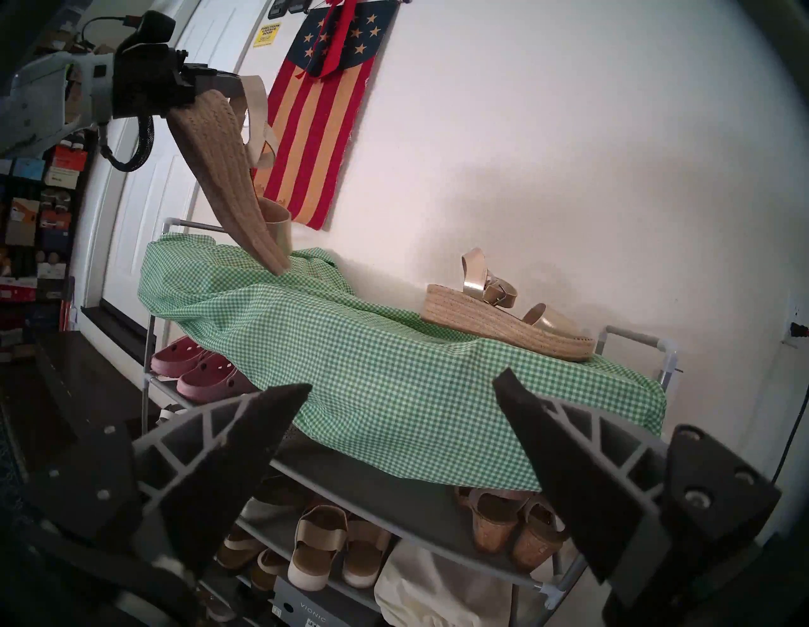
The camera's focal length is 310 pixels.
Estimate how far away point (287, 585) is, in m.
0.45
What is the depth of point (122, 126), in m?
1.23
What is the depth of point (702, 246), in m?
0.50
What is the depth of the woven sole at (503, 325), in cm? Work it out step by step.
True size ≈ 24.6 cm
Edge pixels: (424, 301), (592, 352)
Size in the image = √((592 - 424)² + (352 - 301)²) = 176 px
Depth = focal length · true size / size in the image = 310 · 24.6 / 176 = 43.3 cm
